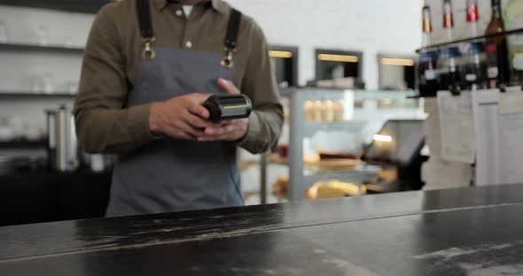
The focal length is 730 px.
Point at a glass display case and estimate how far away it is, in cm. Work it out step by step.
Position in the image: (336, 132)
Endpoints: (272, 160), (405, 93)
Size in pixels = sqrt((405 - 272)^2 + (160 - 93)^2) = 149 px
Actual size: about 74.9 cm
Depth = focal length * actual size / size in pixels = 730 * 74.9 / 149 = 367.0 cm
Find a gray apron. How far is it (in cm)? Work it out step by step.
Position in the image: (175, 158)
Endpoints: (168, 211), (186, 50)
Size in pixels = sqrt((186 - 168)^2 + (211 - 50)^2) = 162 px
Actual size: about 52.7 cm
Depth = focal length * actual size / size in pixels = 730 * 52.7 / 162 = 237.5 cm
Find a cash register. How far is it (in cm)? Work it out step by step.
Position in the image: (396, 157)
Endpoints: (387, 191), (406, 120)
Size in pixels = sqrt((406 - 387)^2 + (191 - 120)^2) = 73 px
Actual size: about 30.2 cm
Depth = focal length * actual size / size in pixels = 730 * 30.2 / 73 = 302.0 cm
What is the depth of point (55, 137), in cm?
433.0
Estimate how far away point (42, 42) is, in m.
4.765
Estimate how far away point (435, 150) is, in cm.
259.5
